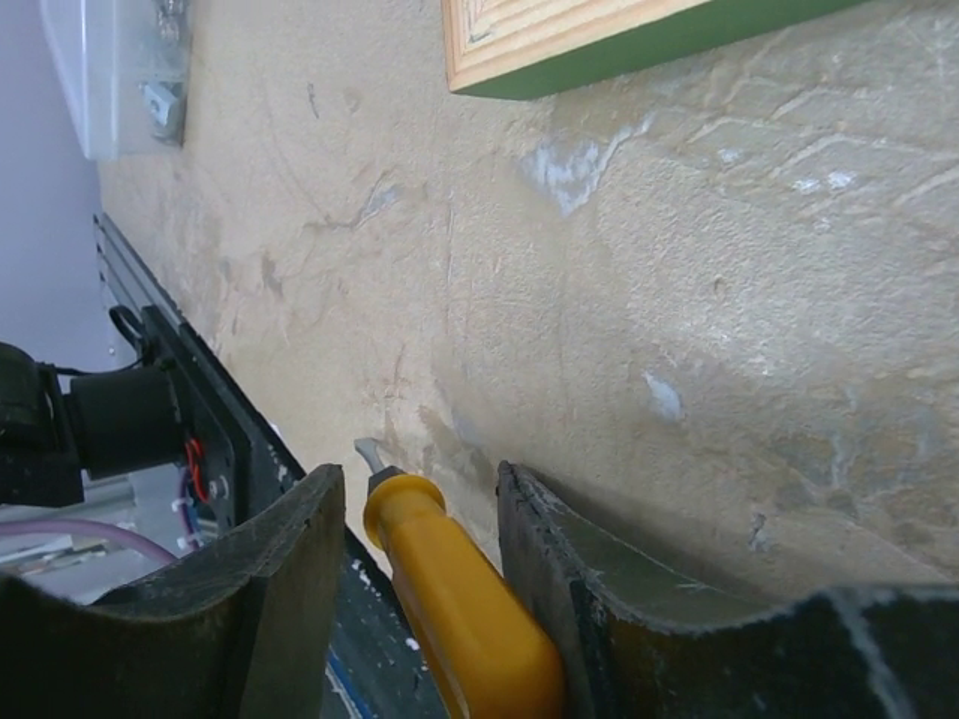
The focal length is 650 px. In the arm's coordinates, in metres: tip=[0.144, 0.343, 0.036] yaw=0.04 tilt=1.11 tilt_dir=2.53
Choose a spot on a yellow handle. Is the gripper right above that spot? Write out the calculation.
Yellow handle: at (492, 658)
Spot straight below the gripper: (418, 483)
Error right in the image ~ 0.057 m
Error up in the image ~ 0.001 m
Image right, in the arm's axes = (cos(yaw), sin(yaw)) = (cos(0.04), sin(0.04)) = (0.999, 0.040)
Image up, in the arm's axes = (-sin(yaw), cos(yaw)) = (-0.040, 0.999)
Move = error right * image right + error up * image up = 0.057 * (0.999, 0.040) + 0.001 * (-0.040, 0.999) = (0.057, 0.003) m
New position = tip + move = (0.144, 0.343) + (0.057, 0.003) = (0.201, 0.346) m
Length of the move = sqrt(0.057**2 + 0.003**2) = 0.057 m
Lined up (within 0.02 m)? 0.057 >= 0.02, so no
